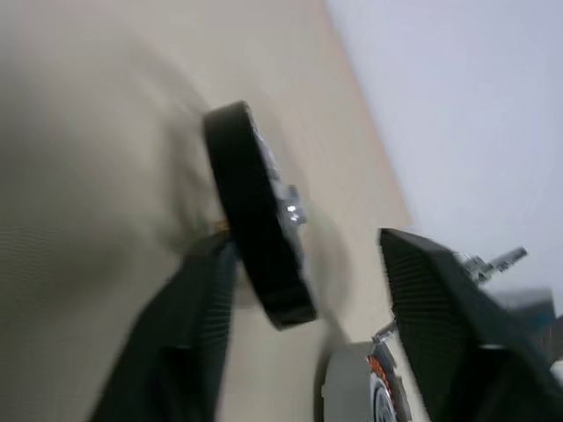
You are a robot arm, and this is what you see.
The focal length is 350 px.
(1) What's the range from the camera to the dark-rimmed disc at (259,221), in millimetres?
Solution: That's 94 mm.
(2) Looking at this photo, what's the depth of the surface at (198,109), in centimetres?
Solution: Around 15.9 cm.
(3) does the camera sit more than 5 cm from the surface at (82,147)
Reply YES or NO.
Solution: YES
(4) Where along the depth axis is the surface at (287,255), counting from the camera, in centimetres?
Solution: The camera is 9.7 cm from the surface at (287,255).
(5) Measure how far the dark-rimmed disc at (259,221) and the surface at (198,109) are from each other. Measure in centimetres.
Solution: It comes to 8.8 cm.
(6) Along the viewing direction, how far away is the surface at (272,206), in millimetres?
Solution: 93 mm.
